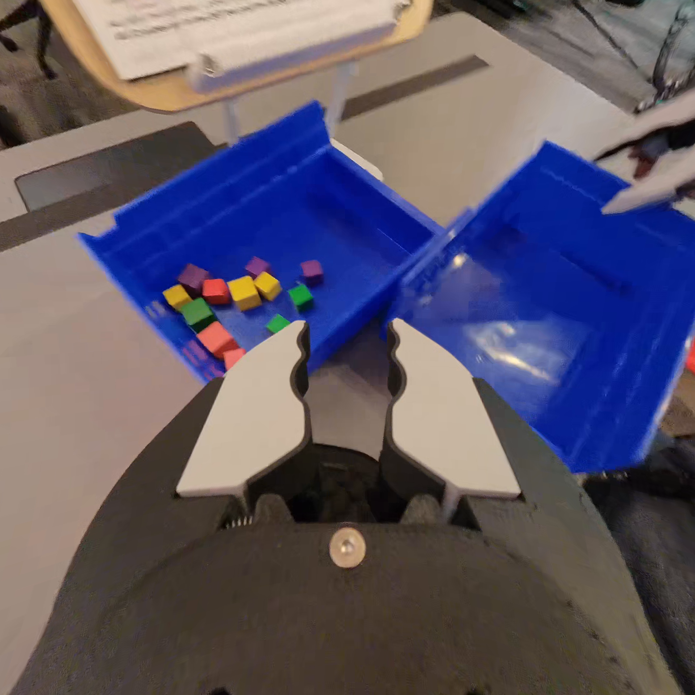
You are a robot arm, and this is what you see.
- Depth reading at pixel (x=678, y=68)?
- roughly 2086 mm
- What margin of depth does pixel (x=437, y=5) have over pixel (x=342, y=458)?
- roughly 1981 mm
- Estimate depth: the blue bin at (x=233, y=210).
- roughly 332 mm
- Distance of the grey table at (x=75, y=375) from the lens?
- roughly 298 mm
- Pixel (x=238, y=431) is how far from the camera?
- roughly 74 mm
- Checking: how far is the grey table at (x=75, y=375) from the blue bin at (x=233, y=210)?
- roughly 239 mm
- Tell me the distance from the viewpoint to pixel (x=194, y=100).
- roughly 236 mm
